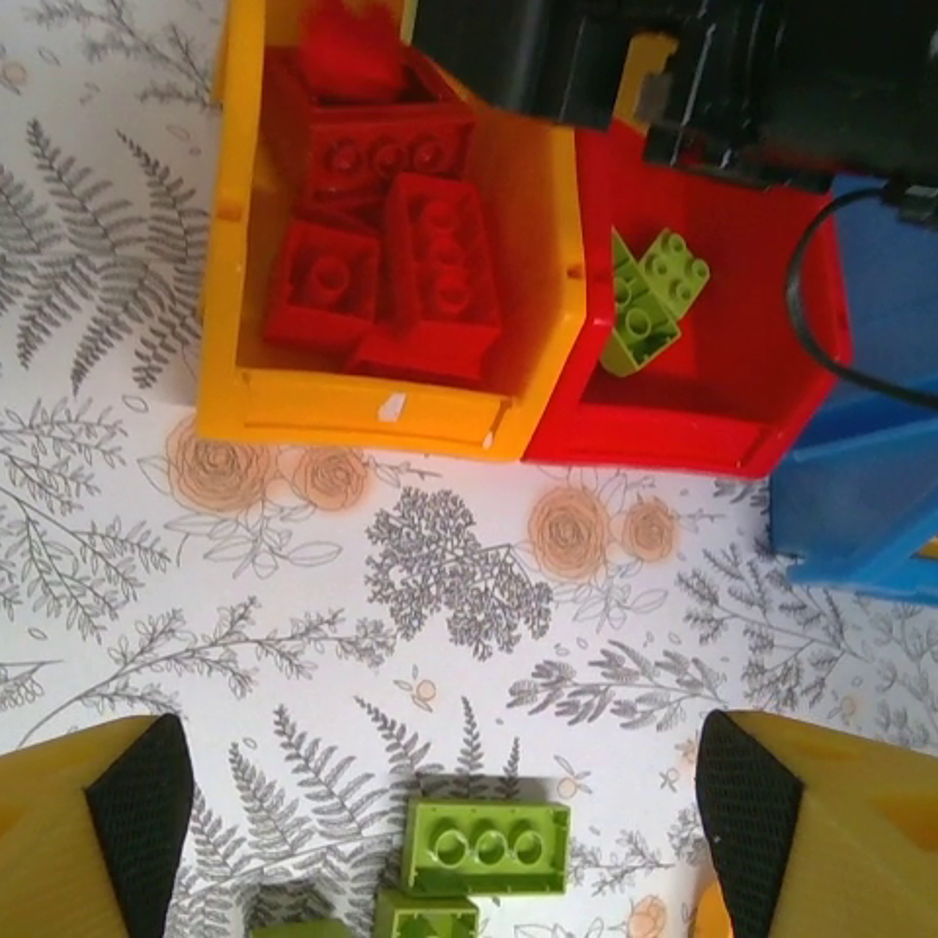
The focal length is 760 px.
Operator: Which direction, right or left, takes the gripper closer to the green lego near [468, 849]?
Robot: Right
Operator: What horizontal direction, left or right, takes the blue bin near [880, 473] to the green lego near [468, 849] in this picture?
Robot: Left
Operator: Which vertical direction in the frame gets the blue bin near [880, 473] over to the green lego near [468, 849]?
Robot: Down
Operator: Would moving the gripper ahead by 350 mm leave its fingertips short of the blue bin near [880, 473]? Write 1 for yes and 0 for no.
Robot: 0
